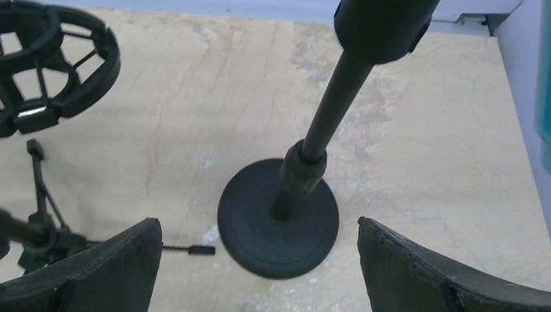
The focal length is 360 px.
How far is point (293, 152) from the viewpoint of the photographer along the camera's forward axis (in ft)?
0.643

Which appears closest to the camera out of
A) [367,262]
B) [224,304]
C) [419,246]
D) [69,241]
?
[419,246]

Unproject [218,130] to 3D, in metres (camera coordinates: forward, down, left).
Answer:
(0.361, -0.025, 0.058)

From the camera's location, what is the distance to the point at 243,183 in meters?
0.329

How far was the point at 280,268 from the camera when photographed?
11.98 inches

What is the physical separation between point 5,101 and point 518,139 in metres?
0.452

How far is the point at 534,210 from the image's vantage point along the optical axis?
0.366m

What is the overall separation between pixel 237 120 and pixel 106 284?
0.930 ft

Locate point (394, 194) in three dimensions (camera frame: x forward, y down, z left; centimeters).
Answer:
(35.5, 3.8, -11.6)

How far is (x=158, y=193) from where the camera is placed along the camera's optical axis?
1.082 feet

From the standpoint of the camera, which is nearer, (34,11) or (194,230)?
(34,11)

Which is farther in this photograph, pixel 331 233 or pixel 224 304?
pixel 331 233

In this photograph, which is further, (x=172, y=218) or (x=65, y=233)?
(x=172, y=218)

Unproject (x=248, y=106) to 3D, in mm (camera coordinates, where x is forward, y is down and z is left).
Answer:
(375, -50, 28)

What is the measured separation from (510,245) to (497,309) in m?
0.347

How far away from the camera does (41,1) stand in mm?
400

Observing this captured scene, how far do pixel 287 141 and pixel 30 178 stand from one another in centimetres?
24.3

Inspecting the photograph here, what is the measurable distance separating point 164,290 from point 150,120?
163 mm

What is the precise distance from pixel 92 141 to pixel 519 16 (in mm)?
514

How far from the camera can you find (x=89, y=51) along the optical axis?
38.0cm

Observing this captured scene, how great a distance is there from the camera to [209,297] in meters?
0.300

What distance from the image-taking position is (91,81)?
177mm

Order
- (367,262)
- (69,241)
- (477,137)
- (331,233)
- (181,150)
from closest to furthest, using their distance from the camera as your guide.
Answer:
1. (367,262)
2. (69,241)
3. (331,233)
4. (181,150)
5. (477,137)
